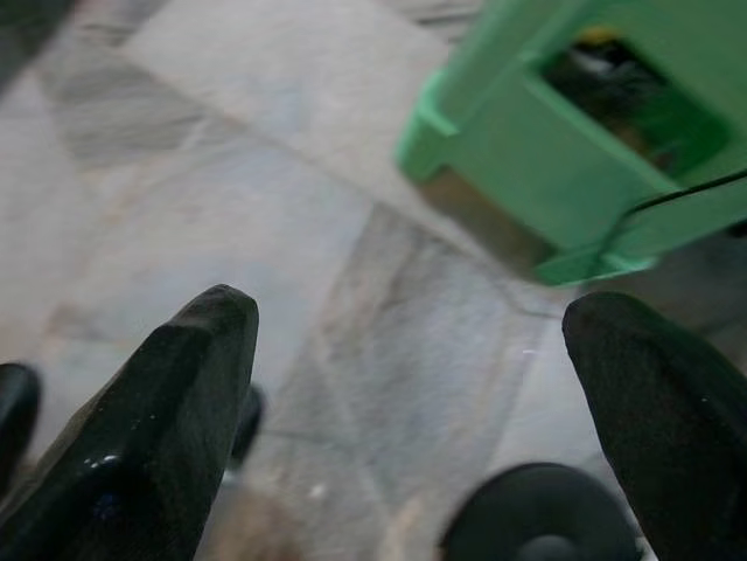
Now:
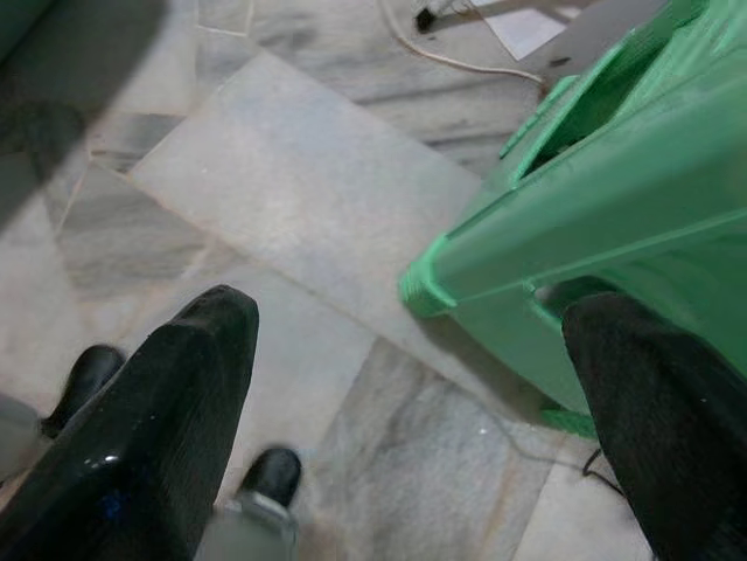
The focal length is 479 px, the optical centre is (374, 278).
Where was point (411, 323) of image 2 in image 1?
[408, 189]
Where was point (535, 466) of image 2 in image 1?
[531, 321]
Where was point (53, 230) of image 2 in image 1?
[47, 103]
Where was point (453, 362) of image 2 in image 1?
[450, 226]
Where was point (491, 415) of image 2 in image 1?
[489, 274]
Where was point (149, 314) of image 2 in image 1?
[152, 183]
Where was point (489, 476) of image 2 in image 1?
[489, 330]
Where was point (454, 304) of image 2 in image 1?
[454, 130]
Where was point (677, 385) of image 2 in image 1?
on the gripper
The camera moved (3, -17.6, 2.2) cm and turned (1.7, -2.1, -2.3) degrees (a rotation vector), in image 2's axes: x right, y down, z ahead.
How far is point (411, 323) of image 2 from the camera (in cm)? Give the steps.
Same point in image 1: (408, 189)
Lens distortion: small
Corrected for the turn = (408, 189) rotated by (-1.7, 2.1, 2.3) degrees = (429, 205)
Parallax in y = 205 - 323 = -118 px
Pixels from centre = 205 - 278 = -73 px
Depth = (focal length * move down - pixels from centre * move ahead) / parallax = (479 * (-17.6) - (-73) * 2.2) / (-118) = (-8430.4 - (-160.6)) / (-118) = -8269.8 / (-118) = 70.1 cm
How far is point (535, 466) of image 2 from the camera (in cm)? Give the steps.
Same point in image 1: (531, 321)
Lens distortion: small
Corrected for the turn = (531, 321) rotated by (-1.7, 2.1, 2.3) degrees = (549, 343)
Parallax in y = 343 - 466 = -123 px
Pixels from centre = 343 - 278 = 65 px
Depth = (focal length * move down - pixels from centre * move ahead) / parallax = (479 * (-17.6) - 65 * 2.2) / (-123) = (-8430.4 - 143) / (-123) = -8573.4 / (-123) = 69.7 cm
